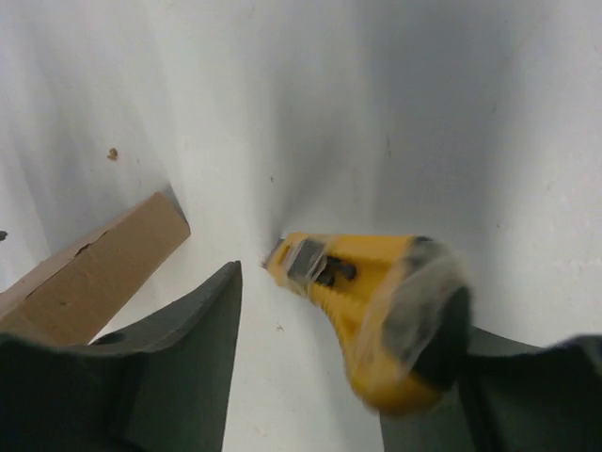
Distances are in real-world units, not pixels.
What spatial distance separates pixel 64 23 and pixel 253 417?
29.2 cm

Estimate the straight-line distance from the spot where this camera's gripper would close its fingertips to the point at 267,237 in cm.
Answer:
5.2

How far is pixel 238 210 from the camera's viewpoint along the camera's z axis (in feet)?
0.665

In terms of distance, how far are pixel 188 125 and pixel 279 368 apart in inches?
5.92

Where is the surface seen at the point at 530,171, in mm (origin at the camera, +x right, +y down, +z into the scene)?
(78, -20, 126)

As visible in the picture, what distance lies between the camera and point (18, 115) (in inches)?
12.17

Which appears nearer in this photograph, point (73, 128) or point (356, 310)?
point (356, 310)

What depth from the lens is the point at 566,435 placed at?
0.038 metres

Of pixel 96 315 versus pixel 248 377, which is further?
pixel 248 377

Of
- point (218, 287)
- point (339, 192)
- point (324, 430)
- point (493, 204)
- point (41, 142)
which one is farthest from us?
point (41, 142)

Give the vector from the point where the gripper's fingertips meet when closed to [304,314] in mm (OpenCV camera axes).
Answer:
(1, 29, 47)

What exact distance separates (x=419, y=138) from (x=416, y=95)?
0.016 metres

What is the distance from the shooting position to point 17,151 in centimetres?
32.7

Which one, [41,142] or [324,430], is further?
[41,142]

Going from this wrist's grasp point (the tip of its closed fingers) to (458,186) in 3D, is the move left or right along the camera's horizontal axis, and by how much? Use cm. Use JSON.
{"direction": "right", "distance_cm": 6.0}

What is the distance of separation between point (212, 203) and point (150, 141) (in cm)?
6.0

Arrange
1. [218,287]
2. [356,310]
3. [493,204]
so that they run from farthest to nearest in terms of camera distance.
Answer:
[493,204]
[218,287]
[356,310]

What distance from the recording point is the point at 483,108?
12.9cm

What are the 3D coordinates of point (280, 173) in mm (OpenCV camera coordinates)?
(-12, -27, 182)

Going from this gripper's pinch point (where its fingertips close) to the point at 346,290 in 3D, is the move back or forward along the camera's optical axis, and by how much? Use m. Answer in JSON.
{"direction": "back", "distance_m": 0.050}

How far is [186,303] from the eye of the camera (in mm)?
100

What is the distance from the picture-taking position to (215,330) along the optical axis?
105mm

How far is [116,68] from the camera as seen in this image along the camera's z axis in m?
0.227

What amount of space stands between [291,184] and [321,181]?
0.056 ft

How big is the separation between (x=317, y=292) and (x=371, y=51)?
0.320 ft

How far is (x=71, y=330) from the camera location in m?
0.160

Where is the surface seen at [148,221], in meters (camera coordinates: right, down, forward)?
(-0.088, -0.004, 0.206)
